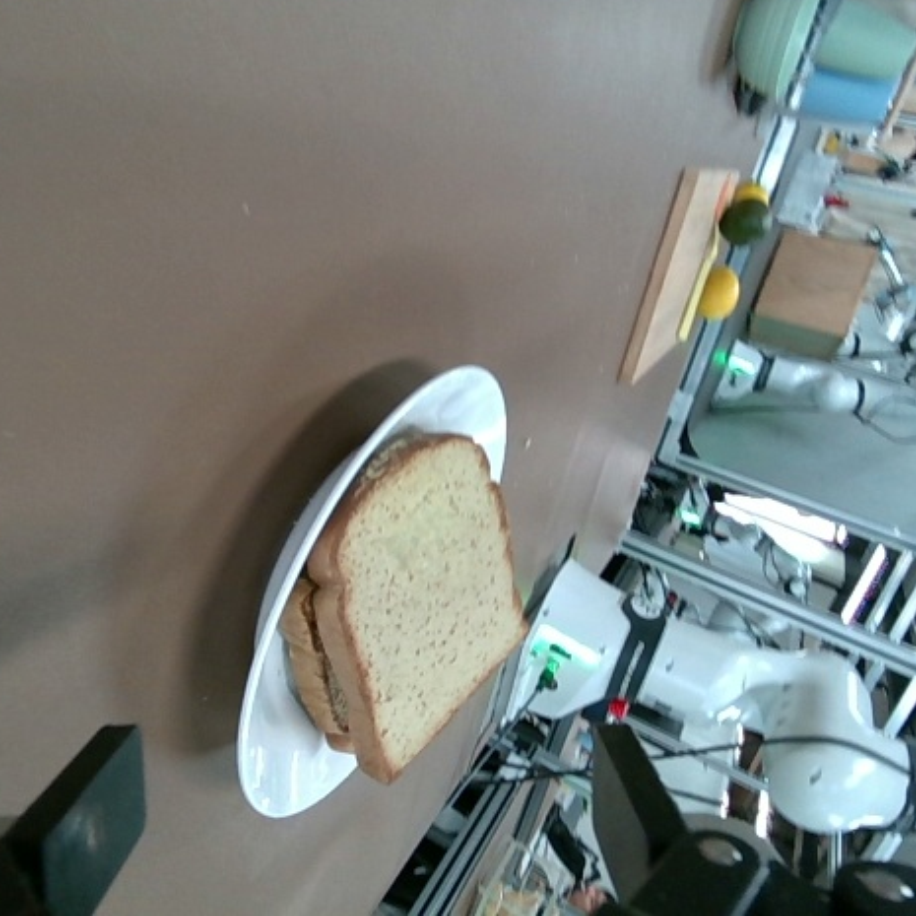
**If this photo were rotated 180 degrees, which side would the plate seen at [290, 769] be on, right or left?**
Right.

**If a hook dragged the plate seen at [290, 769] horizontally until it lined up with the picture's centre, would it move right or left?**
Right.

